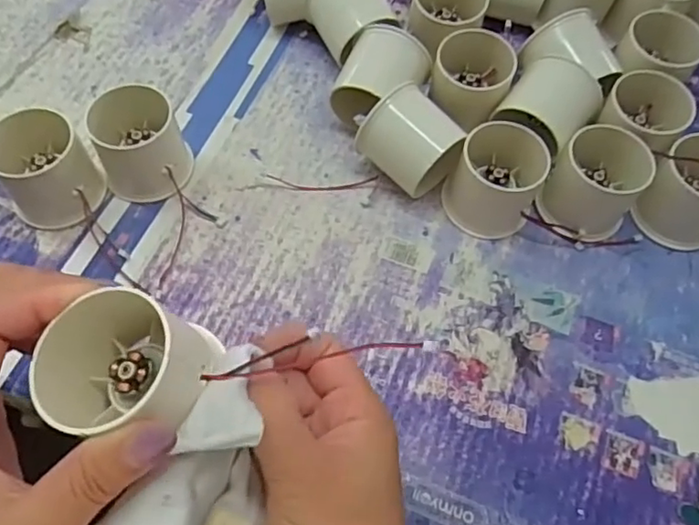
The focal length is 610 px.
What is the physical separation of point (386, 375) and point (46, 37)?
35.0cm

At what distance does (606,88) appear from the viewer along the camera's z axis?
1.272 feet

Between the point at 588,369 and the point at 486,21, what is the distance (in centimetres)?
24.6

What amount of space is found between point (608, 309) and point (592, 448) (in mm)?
85

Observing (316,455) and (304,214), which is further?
(304,214)

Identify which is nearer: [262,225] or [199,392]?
[199,392]

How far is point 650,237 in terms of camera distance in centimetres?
39.0

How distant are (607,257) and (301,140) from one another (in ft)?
0.697

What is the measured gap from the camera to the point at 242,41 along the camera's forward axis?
1.470 ft

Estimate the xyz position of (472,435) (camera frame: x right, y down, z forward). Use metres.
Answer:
(0.066, 0.093, 0.328)

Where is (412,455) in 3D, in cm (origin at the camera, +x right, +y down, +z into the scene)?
(3.3, 10.1, 32.0)

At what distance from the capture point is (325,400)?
10.06 inches

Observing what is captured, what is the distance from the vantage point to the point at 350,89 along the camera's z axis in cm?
38.2

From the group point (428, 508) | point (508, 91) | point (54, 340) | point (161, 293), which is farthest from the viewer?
point (508, 91)

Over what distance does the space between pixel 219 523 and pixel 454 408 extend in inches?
5.88

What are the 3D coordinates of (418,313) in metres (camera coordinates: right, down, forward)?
(0.041, 0.030, 0.359)

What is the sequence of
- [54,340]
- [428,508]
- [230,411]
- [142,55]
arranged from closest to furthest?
[230,411] → [54,340] → [428,508] → [142,55]

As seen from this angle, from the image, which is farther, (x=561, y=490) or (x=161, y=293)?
(x=161, y=293)

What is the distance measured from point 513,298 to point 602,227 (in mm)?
76

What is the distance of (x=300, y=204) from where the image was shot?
39.0cm

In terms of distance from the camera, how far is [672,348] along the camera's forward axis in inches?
14.11

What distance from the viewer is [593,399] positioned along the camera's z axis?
1.120 feet

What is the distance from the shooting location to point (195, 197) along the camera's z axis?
0.387 m
